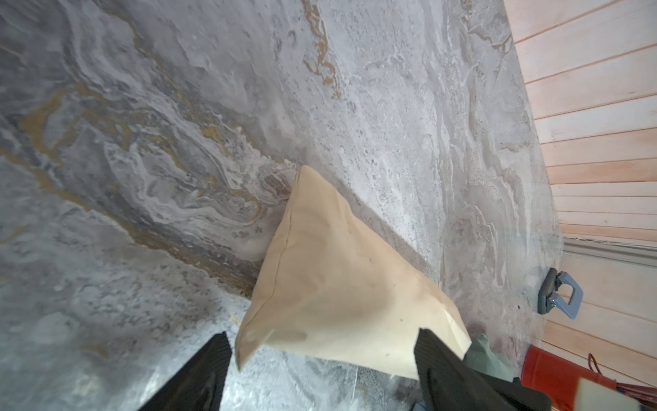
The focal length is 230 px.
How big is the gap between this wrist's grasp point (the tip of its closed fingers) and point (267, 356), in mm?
48

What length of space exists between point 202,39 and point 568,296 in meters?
0.796

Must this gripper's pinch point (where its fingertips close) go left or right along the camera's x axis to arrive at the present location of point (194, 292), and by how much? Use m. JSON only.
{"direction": "left", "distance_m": 0.056}

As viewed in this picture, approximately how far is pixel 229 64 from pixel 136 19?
3.2 cm

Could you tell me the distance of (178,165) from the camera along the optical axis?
93mm

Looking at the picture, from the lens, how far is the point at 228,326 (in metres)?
0.111

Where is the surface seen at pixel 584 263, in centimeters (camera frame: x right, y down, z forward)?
(71.3, 13.4, 62.5)

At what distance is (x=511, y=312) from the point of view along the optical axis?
1.257 ft

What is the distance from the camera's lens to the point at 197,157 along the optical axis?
0.317 ft

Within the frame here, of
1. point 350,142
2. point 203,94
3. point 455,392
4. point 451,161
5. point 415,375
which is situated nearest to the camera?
point 455,392

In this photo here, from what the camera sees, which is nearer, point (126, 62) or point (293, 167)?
point (126, 62)

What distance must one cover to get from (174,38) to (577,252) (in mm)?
951

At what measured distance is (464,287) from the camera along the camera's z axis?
0.264 metres

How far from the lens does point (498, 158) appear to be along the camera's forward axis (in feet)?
0.930

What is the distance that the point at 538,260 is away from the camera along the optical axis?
0.459 meters

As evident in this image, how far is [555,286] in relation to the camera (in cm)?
52.7

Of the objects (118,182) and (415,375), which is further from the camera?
(415,375)

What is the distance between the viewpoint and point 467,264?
0.262 metres

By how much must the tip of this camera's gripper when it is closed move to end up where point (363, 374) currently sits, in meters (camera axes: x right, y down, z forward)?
(0.031, 0.066, 0.079)

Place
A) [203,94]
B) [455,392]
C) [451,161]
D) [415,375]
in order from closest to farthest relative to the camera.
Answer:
[455,392], [203,94], [415,375], [451,161]

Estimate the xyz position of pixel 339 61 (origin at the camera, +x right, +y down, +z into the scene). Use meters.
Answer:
(0.010, -0.081, 0.133)

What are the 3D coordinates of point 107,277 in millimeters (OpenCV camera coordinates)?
(-78, 23, 84)

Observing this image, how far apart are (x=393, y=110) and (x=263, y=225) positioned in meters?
0.119

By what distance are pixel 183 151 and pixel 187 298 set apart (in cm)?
5.8

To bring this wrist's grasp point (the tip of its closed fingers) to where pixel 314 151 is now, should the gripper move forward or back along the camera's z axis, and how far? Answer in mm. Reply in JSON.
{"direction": "forward", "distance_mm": 34}
